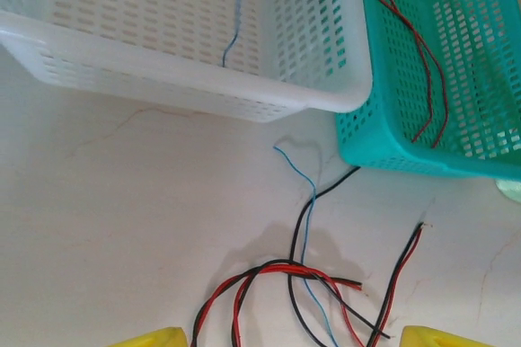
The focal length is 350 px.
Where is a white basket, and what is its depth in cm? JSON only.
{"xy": [298, 57], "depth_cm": 32.0}
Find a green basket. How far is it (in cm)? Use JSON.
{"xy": [498, 137], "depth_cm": 43.0}
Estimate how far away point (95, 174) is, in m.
0.257
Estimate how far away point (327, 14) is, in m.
0.298
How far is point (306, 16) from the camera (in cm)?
31.8
